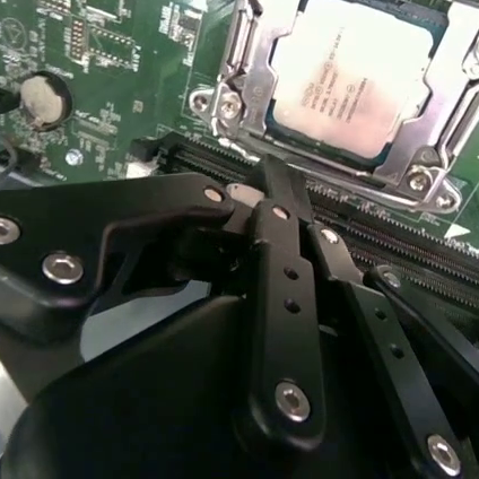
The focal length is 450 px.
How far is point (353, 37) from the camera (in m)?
0.134
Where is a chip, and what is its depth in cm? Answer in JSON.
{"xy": [351, 63], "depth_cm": 13.8}
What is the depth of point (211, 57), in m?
0.160
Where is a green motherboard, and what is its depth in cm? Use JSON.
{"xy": [123, 16], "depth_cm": 16.4}
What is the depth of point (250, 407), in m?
0.061
